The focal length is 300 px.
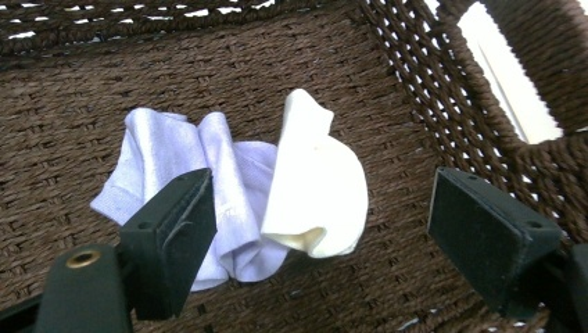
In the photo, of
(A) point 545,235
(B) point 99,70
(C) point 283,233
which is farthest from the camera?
(B) point 99,70

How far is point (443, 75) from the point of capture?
18.9cm

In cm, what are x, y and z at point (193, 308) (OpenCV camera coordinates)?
(-5.7, 8.0, 16.9)

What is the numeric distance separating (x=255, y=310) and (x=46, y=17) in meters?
0.210

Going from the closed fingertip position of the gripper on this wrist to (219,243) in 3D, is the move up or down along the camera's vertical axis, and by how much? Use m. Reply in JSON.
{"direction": "down", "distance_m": 0.029}

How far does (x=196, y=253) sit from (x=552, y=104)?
0.533 feet

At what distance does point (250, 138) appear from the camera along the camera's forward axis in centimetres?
20.1

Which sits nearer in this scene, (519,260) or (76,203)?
(519,260)

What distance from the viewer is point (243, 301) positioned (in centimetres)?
17.6

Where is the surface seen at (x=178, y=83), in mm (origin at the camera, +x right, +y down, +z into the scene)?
(-78, -55, 200)

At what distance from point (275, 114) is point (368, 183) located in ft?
0.262

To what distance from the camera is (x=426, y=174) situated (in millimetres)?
219

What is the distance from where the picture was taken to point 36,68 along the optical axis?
184 millimetres

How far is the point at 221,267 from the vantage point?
0.482ft

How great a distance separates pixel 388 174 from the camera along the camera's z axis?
213mm

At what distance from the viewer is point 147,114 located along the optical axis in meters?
0.143

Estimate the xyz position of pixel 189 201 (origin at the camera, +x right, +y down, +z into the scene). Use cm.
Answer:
(-2.8, 1.0, 8.1)

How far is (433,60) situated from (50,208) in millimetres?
244

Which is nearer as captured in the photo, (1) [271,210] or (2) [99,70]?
(1) [271,210]

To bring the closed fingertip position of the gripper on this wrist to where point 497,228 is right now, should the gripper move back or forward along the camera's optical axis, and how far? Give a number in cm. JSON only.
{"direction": "back", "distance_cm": 4.2}

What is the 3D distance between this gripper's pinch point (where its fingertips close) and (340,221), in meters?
0.053

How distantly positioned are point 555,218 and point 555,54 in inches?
3.22

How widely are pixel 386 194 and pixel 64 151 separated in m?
0.204

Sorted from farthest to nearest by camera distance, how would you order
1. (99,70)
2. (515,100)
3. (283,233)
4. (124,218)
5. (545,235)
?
(515,100), (99,70), (124,218), (283,233), (545,235)

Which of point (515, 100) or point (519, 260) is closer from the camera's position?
point (519, 260)

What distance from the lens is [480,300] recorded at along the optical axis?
0.651ft

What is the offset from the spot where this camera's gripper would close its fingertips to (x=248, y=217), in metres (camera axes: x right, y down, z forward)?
(-0.031, 0.016, 0.029)
